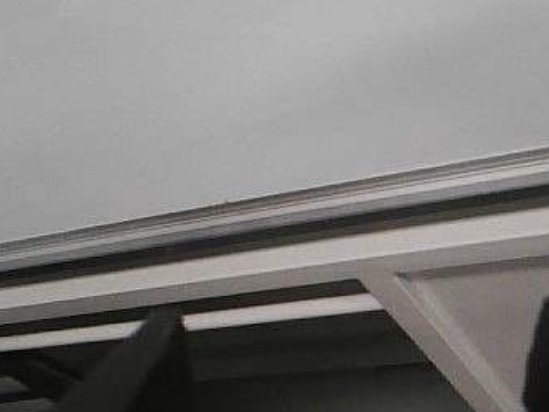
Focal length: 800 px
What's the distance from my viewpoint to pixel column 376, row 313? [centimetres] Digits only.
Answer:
45.1
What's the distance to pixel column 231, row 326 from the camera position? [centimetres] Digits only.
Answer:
48.9
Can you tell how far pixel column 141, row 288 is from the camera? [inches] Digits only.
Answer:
17.8
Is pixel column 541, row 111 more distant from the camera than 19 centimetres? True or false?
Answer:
true
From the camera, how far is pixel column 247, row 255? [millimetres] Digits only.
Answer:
426
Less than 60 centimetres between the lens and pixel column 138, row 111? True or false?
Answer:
true
